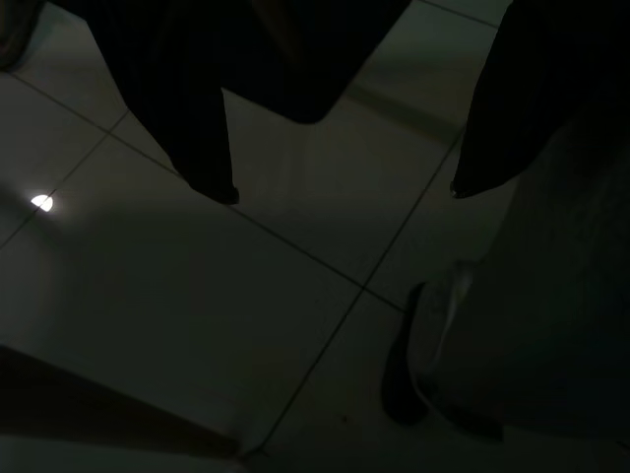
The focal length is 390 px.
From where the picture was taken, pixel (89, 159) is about 778 mm away.
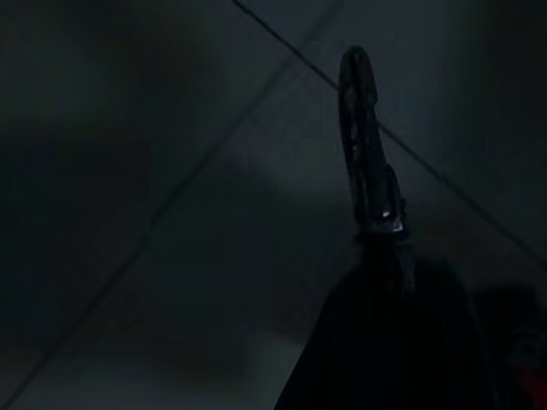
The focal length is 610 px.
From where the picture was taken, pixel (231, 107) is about 597 mm away.
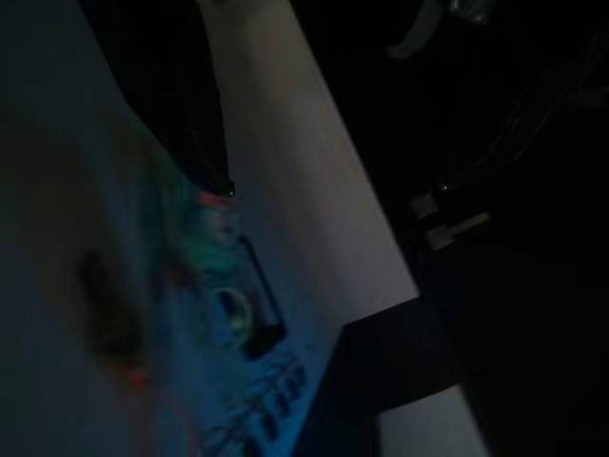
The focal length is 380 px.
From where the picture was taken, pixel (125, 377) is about 153 mm away.
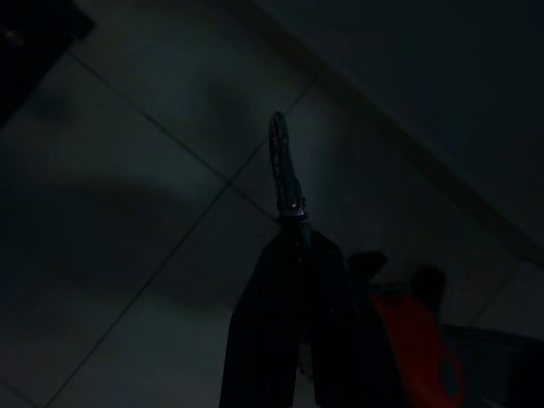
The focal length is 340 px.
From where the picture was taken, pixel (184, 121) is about 595 mm away.
